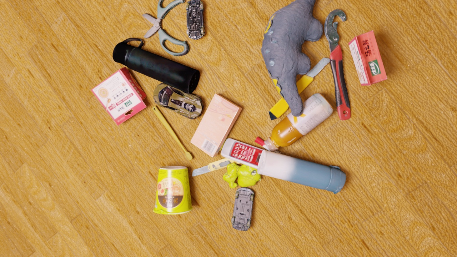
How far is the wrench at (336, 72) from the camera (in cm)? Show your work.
Edge pixels: (335, 9), (340, 119)
Actual size parallel to the image plane ≈ 27.2 cm
Size in pixels = sqrt((340 - 335)^2 + (119 - 9)^2) = 110 px
Focal length ≈ 330 px
Depth = focal length * actual size / size in pixels = 330 * 27.2 / 110 = 81.6 cm
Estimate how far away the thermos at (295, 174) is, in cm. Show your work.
Edge pixels: (258, 161), (345, 182)
Actual size parallel to the image plane ≈ 22.7 cm
Size in pixels = sqrt((345 - 258)^2 + (182 - 161)^2) = 89 px
Depth = focal length * actual size / size in pixels = 330 * 22.7 / 89 = 84.2 cm
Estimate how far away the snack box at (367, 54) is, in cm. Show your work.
Edge pixels: (359, 35), (374, 83)
Actual size parallel to the image plane ≈ 11.5 cm
Size in pixels = sqrt((374 - 359)^2 + (83 - 35)^2) = 50 px
Depth = focal length * actual size / size in pixels = 330 * 11.5 / 50 = 75.9 cm
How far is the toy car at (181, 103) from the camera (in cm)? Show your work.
Edge pixels: (153, 92), (202, 110)
Actual size parallel to the image plane ≈ 14.5 cm
Size in pixels = sqrt((202 - 153)^2 + (110 - 92)^2) = 52 px
Depth = focal length * actual size / size in pixels = 330 * 14.5 / 52 = 92.0 cm
